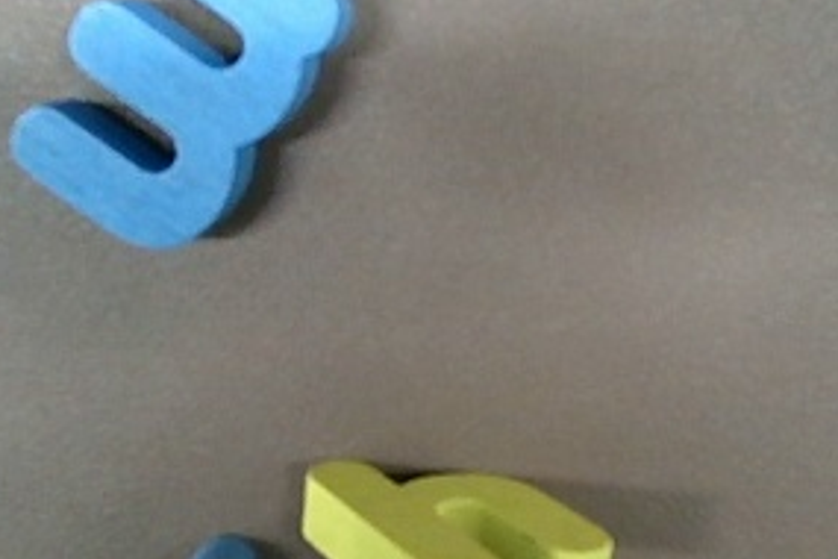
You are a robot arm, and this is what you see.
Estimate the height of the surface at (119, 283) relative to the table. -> Its height is 0.0 cm.
